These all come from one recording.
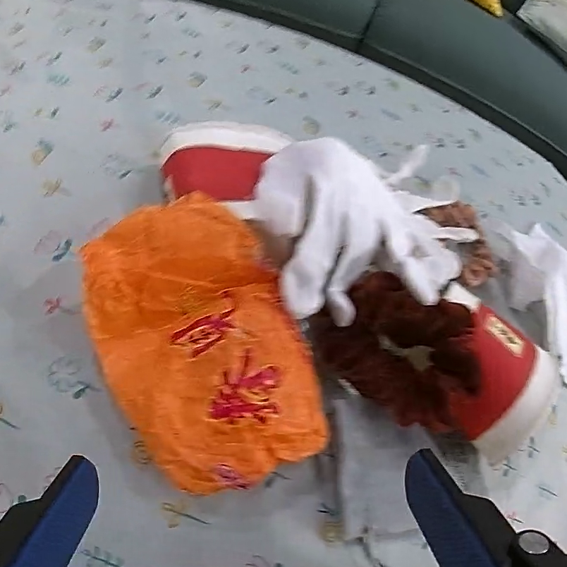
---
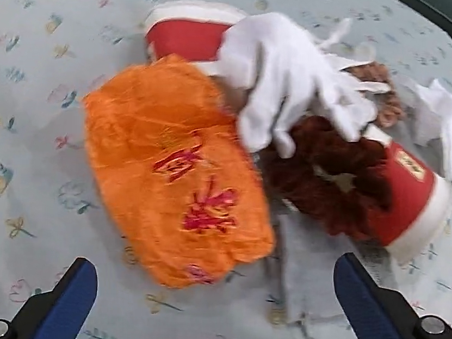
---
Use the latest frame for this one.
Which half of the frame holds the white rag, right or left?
Right.

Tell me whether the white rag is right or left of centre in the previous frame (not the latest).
Right.

